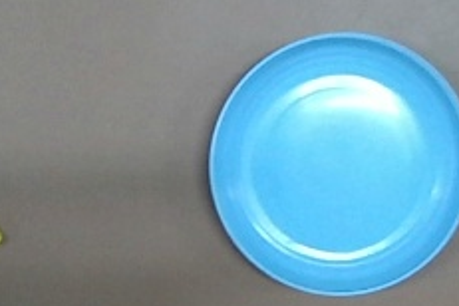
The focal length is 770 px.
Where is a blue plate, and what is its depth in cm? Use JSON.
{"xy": [340, 144], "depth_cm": 59.1}
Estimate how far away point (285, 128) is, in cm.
58.7
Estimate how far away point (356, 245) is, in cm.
60.0
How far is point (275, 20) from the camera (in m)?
0.582
